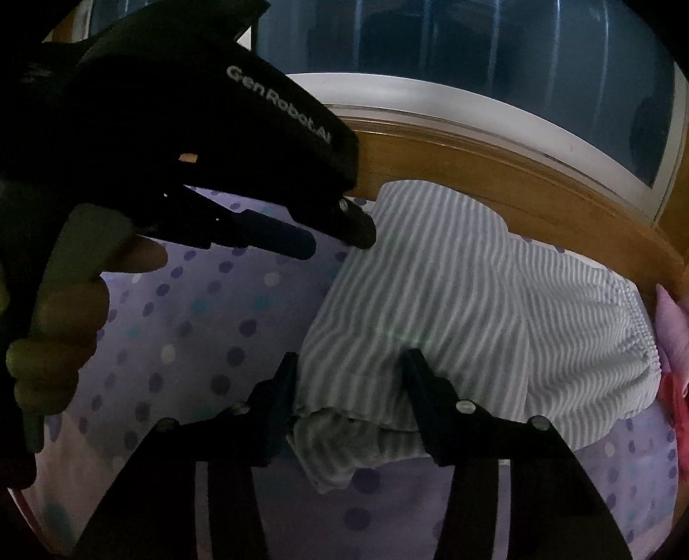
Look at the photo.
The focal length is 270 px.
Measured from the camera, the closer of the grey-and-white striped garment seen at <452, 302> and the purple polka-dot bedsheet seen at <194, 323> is the grey-and-white striped garment.
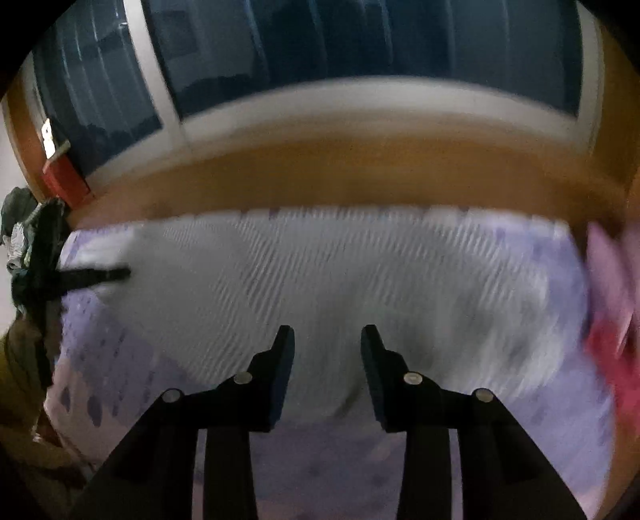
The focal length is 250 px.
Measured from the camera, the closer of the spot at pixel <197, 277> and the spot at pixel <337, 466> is the spot at pixel <337, 466>.
